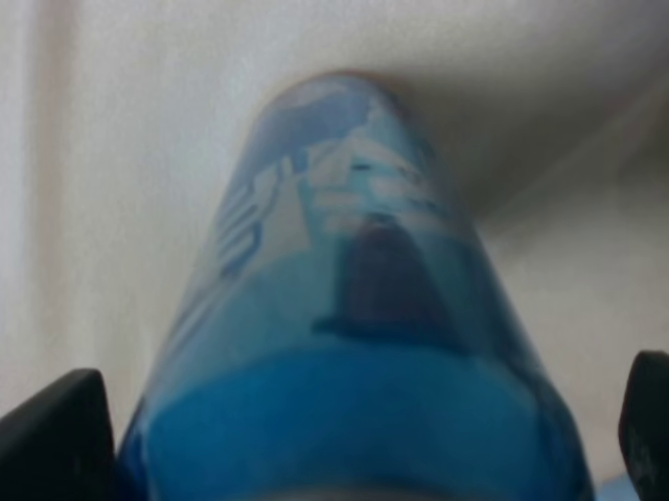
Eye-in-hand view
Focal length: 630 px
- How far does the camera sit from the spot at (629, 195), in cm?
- Approximately 23.5 cm
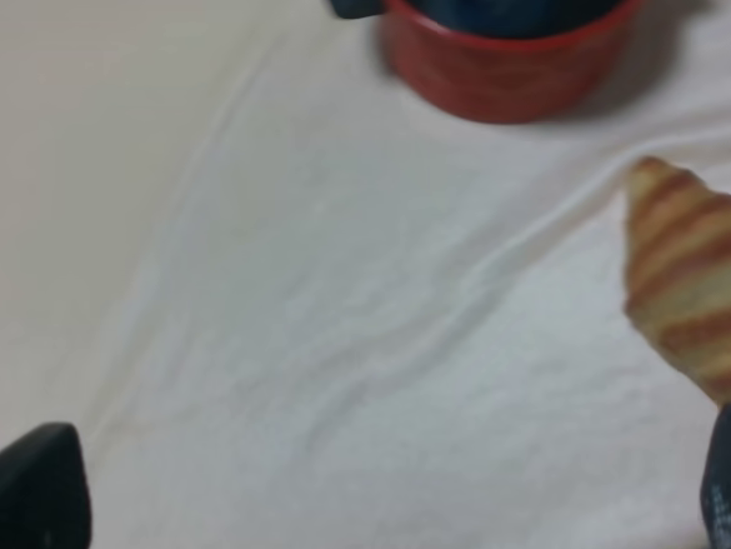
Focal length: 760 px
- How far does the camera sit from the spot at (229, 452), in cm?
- Approximately 35.5 cm
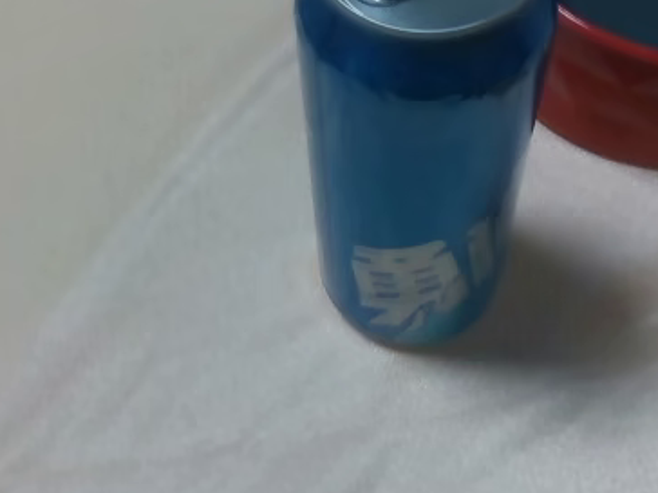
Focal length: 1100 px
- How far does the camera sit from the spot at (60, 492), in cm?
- Approximately 36.8 cm
